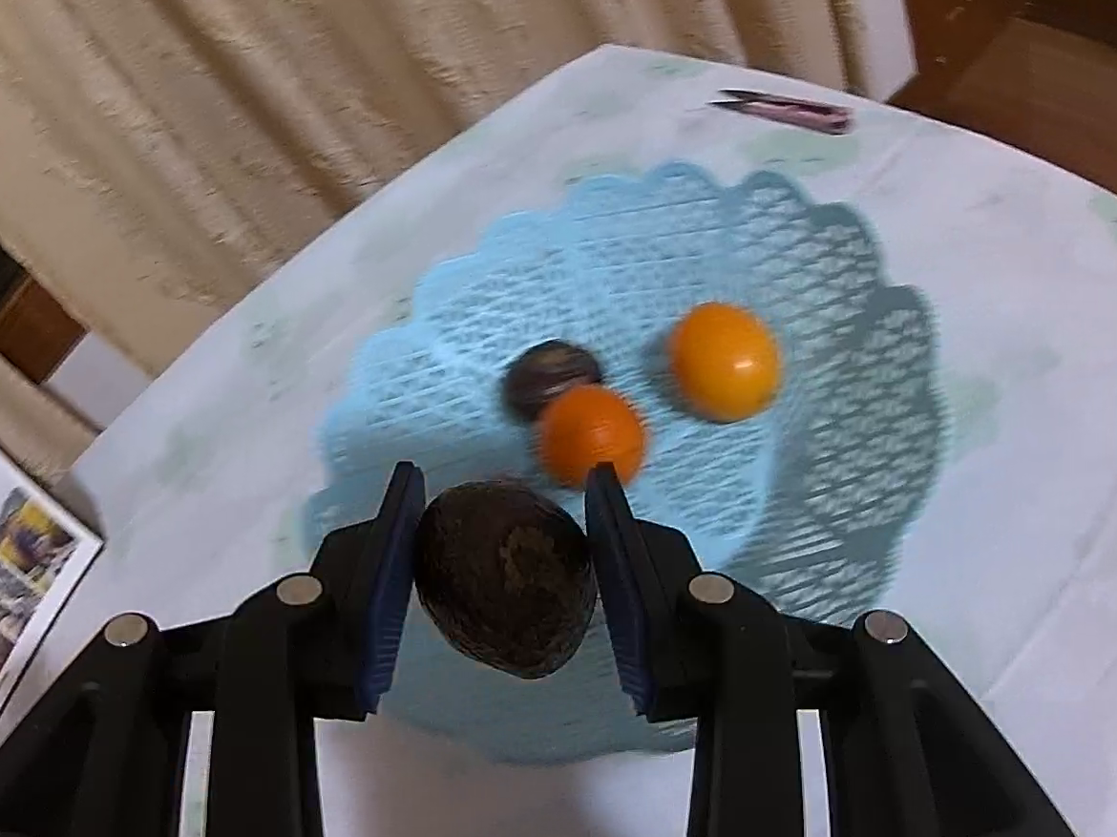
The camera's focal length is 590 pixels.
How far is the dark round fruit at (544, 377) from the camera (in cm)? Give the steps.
Real span ≈ 4.0 cm
Edge pixels: (501, 405), (588, 351)
Span in pixels = √((588 - 501)² + (405 - 351)²) = 102 px
Distance = focal length · real span / span in pixels = 590 · 4.0 / 102 = 23.1 cm
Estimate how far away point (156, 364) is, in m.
0.63
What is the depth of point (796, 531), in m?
0.15
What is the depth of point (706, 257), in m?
0.22
